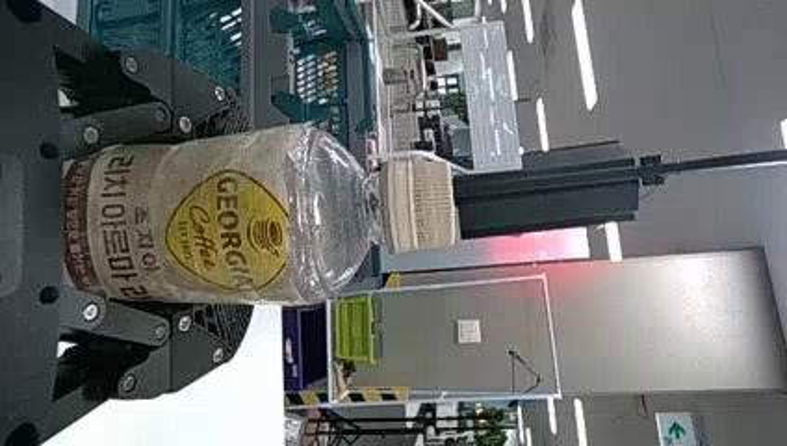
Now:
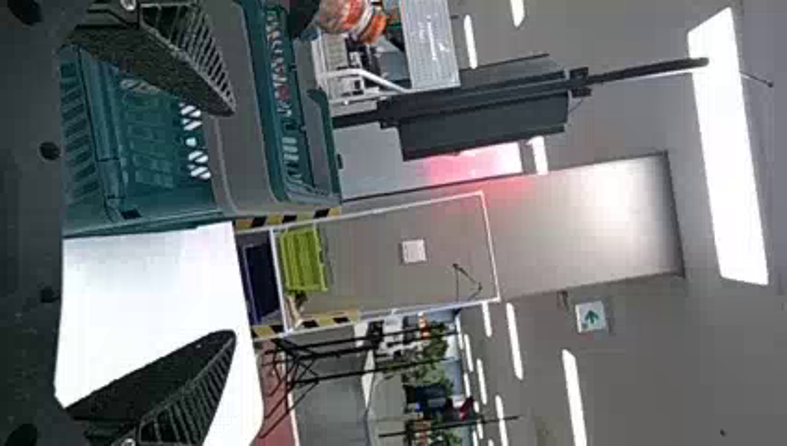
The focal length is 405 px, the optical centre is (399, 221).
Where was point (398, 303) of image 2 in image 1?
[448, 386]
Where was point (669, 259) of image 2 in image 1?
[770, 372]
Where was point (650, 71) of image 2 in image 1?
[734, 162]
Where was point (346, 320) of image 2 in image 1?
[393, 398]
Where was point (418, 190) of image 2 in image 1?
[479, 268]
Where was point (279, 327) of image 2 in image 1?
[324, 397]
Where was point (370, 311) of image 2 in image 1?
[419, 391]
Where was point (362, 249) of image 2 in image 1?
[416, 324]
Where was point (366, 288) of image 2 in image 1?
[417, 366]
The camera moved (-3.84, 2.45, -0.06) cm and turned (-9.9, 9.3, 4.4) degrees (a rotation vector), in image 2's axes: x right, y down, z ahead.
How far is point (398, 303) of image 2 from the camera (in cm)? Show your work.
In image 1: (448, 386)
Lens distortion: small
With the camera's turn undone = (448, 386) rotated by (9.9, -9.3, -4.4) degrees = (390, 307)
Parallax in x = 390 - 398 = -8 px, too small to triangulate
Depth ≈ 238.0 cm
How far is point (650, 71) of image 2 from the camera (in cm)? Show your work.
In image 1: (734, 162)
Lens distortion: small
With the camera's turn undone = (734, 162) rotated by (9.9, -9.3, -4.4) degrees = (640, 77)
Parallax in x = 640 - 650 = -10 px
Pixels from centre = 640 - 399 = 241 px
Depth = (focal length × move right - pixels from centre × move ahead) / parallax = (405 × (-3.84) - 241 × (-0.06)) / (-10) = (-1555.2 - (-14.46)) / (-10) = -1540.74 / (-10) = 154.1 cm
